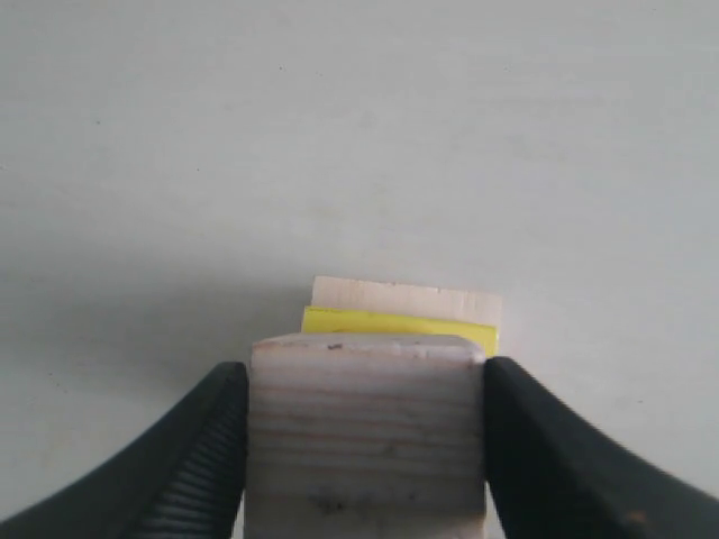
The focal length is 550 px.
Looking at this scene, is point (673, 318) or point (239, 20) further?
point (239, 20)

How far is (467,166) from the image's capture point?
1.031 feet

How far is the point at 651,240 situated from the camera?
295 millimetres

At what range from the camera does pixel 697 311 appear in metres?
0.287

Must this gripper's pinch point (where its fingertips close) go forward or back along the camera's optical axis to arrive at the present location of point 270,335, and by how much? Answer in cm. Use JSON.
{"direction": "forward", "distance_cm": 19.7}

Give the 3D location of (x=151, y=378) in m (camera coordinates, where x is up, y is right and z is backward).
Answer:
(-0.077, -0.120, -0.324)

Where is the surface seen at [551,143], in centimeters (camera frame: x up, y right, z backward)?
(5.8, 10.8, -30.9)

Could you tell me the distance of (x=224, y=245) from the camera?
329 millimetres

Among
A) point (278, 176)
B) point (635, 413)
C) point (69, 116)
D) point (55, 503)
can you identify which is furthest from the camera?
point (69, 116)

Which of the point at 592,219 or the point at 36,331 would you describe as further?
the point at 36,331

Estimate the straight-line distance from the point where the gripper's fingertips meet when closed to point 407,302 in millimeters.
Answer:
113

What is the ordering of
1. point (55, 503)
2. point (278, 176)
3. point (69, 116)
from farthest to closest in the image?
1. point (69, 116)
2. point (278, 176)
3. point (55, 503)

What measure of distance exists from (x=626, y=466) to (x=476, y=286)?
0.759 feet

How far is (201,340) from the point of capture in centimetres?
32.3

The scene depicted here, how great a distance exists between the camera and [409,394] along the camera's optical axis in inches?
3.89

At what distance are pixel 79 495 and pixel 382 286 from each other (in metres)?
0.169

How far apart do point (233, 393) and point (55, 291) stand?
28.3 cm

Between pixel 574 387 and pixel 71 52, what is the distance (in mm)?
366

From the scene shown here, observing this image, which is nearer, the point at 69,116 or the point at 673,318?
the point at 673,318

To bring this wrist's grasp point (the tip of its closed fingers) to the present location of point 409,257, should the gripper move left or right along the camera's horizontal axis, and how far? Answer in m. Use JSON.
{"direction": "right", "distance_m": 0.028}

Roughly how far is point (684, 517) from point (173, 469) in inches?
2.53

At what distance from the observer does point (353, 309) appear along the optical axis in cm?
23.3

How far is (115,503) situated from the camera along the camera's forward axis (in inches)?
2.75

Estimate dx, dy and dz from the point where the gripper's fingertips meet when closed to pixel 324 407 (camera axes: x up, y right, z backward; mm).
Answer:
(6, -7, 26)

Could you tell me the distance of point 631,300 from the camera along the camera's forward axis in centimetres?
29.2

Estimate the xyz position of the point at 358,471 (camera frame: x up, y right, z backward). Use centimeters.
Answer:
(-4.3, 0.0, -10.6)

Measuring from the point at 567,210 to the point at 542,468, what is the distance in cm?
24.2
